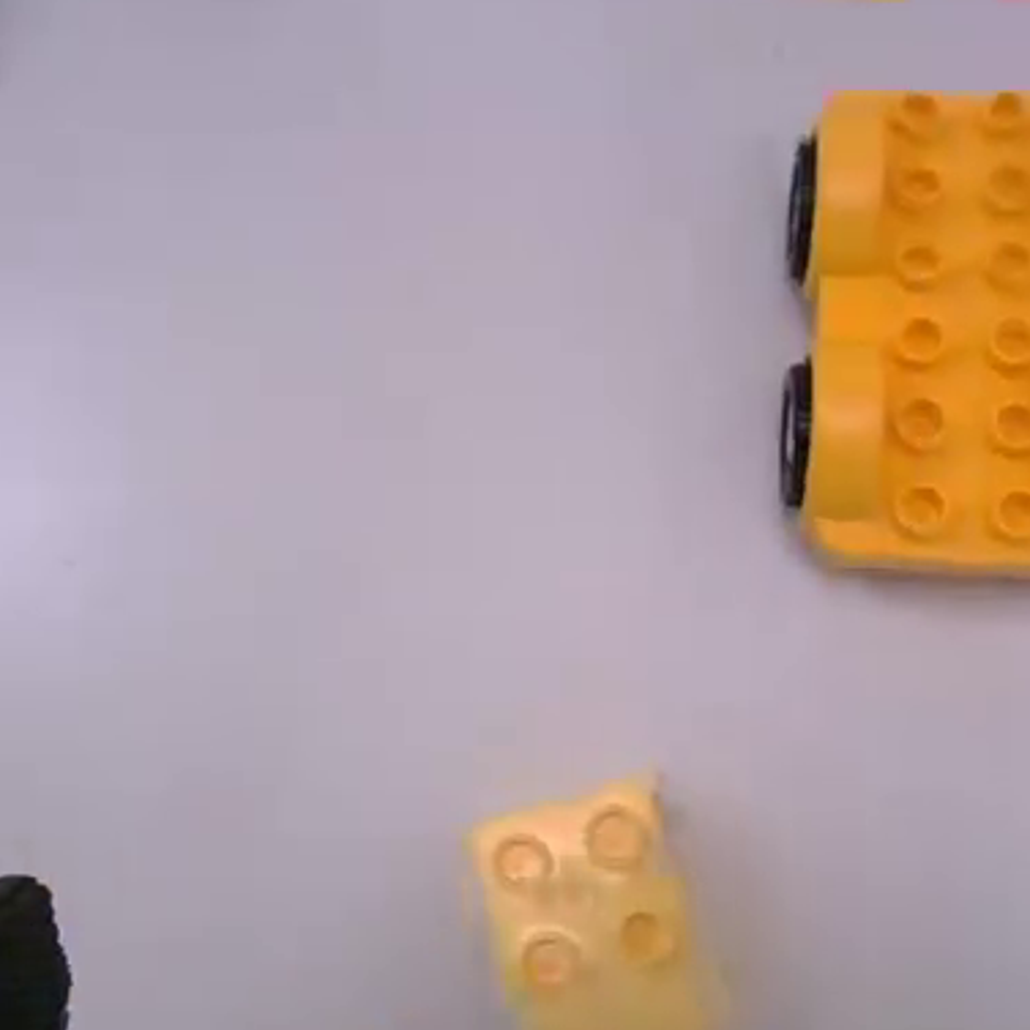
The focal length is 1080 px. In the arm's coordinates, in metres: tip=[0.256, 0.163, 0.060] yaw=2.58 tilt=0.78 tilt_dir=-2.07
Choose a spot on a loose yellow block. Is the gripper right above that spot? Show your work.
Loose yellow block: pixel (599, 938)
Spot straight below the gripper: (609, 921)
Offset right in the picture ≈ -0.001 m
Offset up in the picture ≈ -0.003 m
Picture right, in the arm's axes = (cos(yaw), sin(yaw)) = (cos(2.58), sin(2.58)) = (-0.846, 0.533)
Picture up, in the arm's axes = (-sin(yaw), cos(yaw)) = (-0.533, -0.846)
Move = offset right × picture right + offset up × picture up = -0.001 × (-0.846, 0.533) + (-0.003) × (-0.533, -0.846) = (0.002, 0.002) m
Target = tip + move = (0.256, 0.163) + (0.002, 0.002) = (0.258, 0.165) m
Distance to move = √(0.002² + 0.002²) = 0.003 m
Lined up (within 0.02 m)? 0.003 < 0.02, so yes
